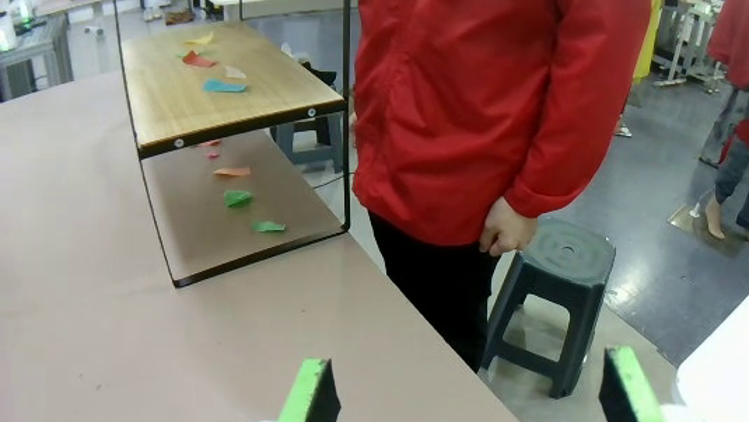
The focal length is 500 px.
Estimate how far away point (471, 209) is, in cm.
69.9
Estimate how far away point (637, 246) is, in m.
2.08
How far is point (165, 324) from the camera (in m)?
0.42
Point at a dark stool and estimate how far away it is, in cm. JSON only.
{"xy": [553, 293], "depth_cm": 126.8}
